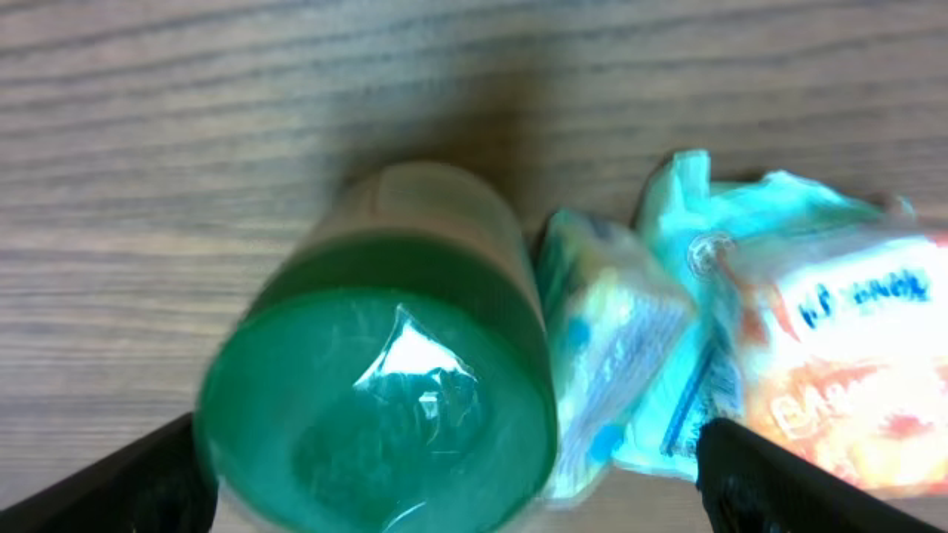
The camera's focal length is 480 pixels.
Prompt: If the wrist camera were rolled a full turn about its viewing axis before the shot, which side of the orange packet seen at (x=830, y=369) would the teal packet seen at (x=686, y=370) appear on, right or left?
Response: left

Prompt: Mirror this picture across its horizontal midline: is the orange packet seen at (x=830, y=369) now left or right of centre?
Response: right

